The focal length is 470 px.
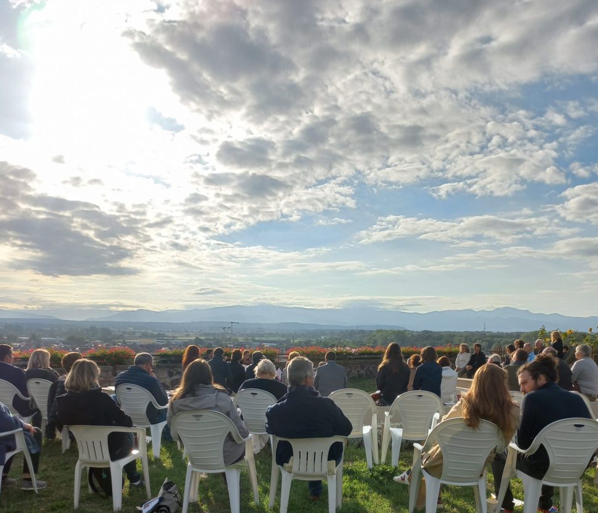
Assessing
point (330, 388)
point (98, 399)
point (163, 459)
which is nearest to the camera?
point (98, 399)

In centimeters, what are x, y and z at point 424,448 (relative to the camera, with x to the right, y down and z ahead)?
(104, 159, 393)

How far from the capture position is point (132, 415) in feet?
19.6

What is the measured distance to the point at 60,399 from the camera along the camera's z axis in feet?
14.6

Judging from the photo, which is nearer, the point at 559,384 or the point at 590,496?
the point at 590,496

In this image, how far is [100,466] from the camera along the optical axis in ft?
14.1

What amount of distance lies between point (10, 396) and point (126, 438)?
310 centimetres

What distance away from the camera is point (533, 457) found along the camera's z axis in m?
3.77

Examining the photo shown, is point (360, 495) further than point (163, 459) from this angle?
No

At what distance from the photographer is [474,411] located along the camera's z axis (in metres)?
3.61

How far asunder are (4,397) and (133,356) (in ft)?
17.8

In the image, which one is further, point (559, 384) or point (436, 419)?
point (559, 384)

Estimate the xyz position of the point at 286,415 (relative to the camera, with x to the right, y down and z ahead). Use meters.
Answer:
(-0.10, 1.33, 3.96)

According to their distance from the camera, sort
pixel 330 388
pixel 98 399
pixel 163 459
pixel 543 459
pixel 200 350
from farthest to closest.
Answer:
pixel 200 350, pixel 330 388, pixel 163 459, pixel 98 399, pixel 543 459

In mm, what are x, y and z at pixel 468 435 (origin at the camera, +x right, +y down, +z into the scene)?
(1300, 1369, 3639)

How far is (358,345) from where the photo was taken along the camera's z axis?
650 inches

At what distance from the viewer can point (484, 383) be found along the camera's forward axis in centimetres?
366

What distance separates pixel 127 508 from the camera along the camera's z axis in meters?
4.29

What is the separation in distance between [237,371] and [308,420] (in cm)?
451

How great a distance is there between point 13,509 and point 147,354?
7.60 ft

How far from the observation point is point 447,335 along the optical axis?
85.4 ft

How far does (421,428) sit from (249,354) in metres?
4.45

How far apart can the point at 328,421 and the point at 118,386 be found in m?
3.25
